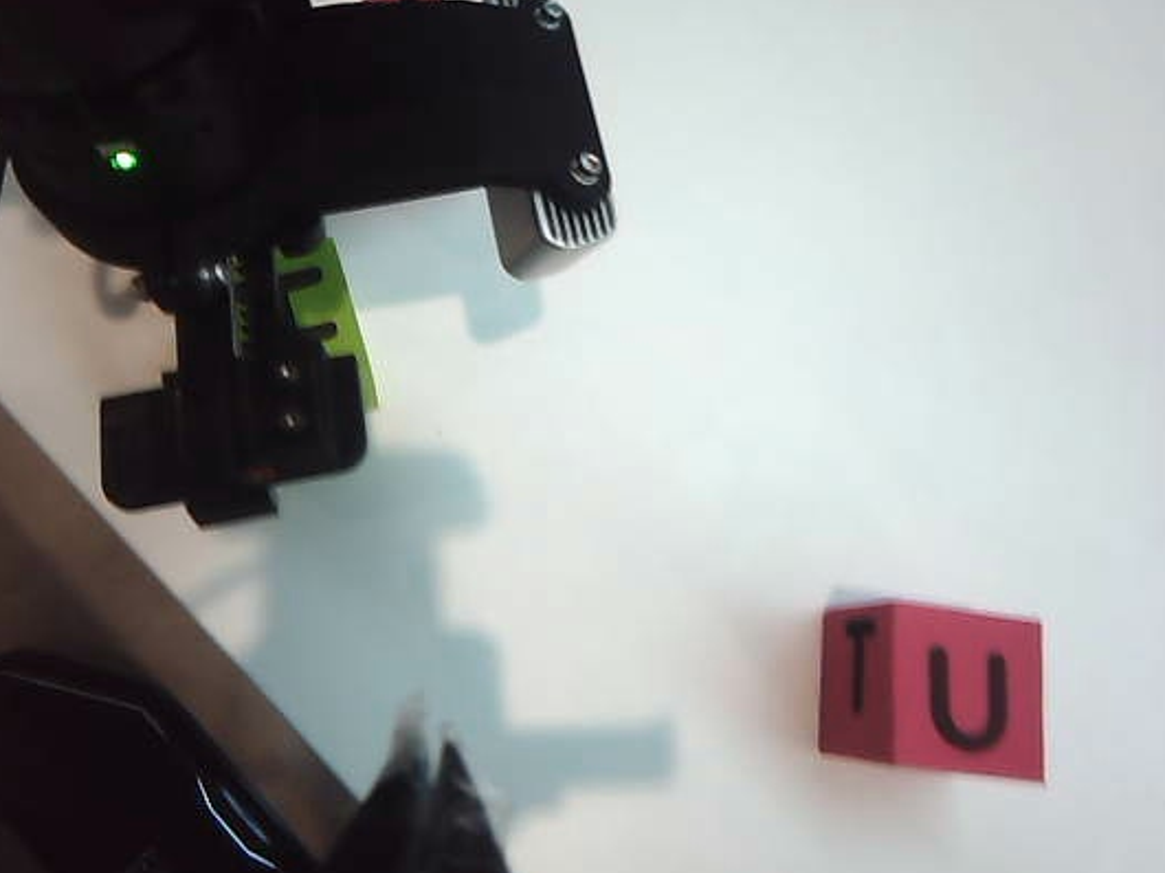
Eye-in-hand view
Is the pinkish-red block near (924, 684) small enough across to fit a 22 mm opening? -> no
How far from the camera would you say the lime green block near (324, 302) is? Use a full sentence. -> The depth of the lime green block near (324, 302) is 329 mm.
